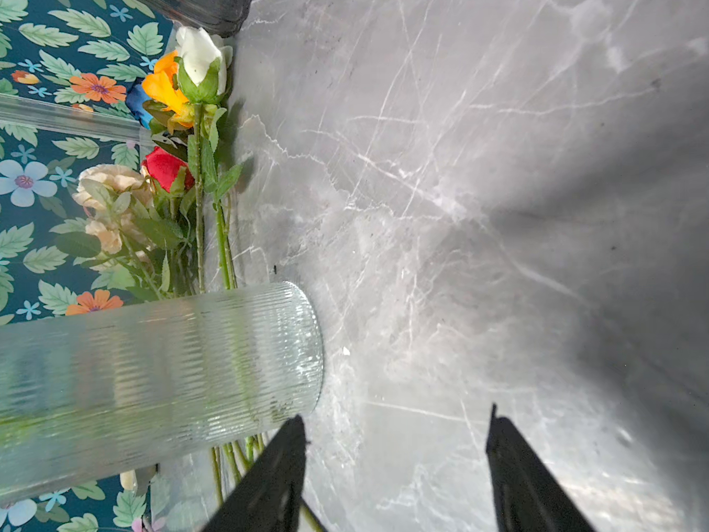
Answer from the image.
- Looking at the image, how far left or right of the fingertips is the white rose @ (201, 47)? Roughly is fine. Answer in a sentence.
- To be in line with the white rose @ (201, 47), the fingertips should slide 17 cm left.
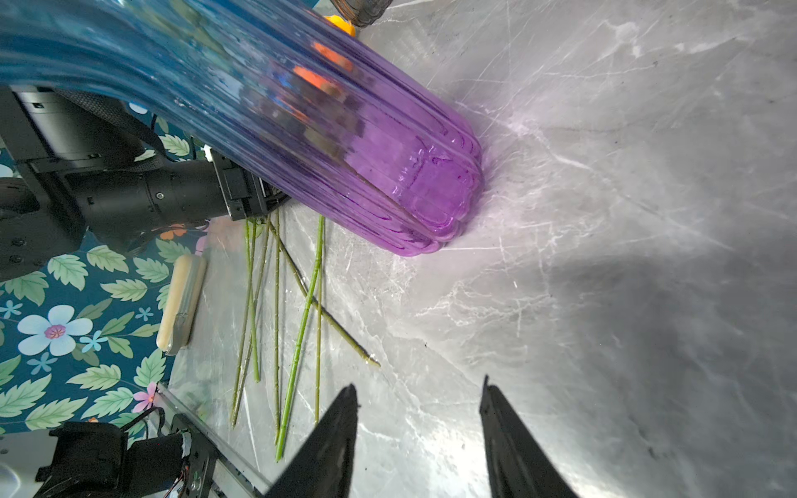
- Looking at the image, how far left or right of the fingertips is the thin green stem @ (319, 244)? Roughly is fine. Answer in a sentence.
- To be in line with the thin green stem @ (319, 244), the fingertips should slide 11 cm left.
